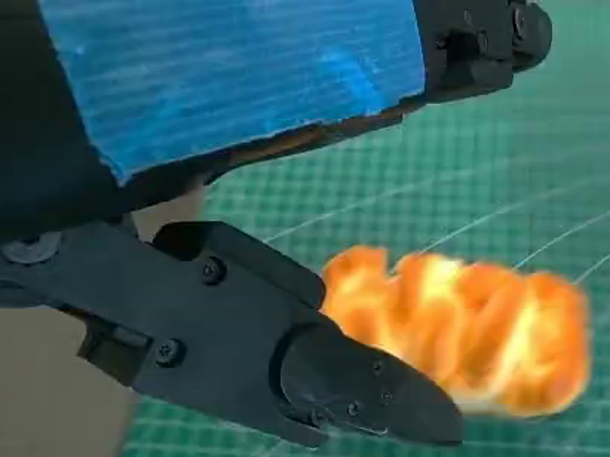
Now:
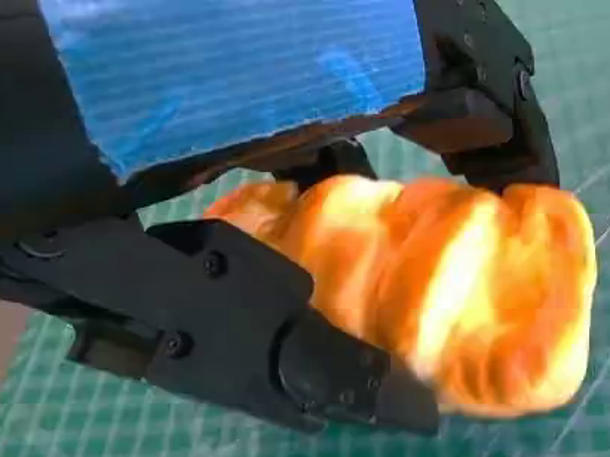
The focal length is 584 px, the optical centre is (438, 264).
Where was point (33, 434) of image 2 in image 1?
hidden
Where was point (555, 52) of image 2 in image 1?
[602, 138]
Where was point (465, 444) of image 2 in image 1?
[512, 430]
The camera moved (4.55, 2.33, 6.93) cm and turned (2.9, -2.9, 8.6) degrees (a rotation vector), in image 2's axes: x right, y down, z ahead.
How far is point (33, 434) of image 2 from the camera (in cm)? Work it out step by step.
Match in image 1: hidden, so can't triangulate
Depth ≈ 18.9 cm
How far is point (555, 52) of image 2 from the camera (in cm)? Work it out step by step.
Match in image 1: (602, 138)
Lens distortion: small
With the camera's turn undone = (602, 138) rotated by (-2.9, 2.9, -8.6) degrees = (614, 142)
Shift in y = 142 - 52 = 90 px
Pixels from centre = 142 - 264 = -122 px
Depth = (focal length · move down - pixels from centre · move ahead) / shift = (584 · 2.33 - (-122) · 6.93) / 90 = (1360.72 - (-845.46)) / 90 = 2206.18 / 90 = 24.5 cm
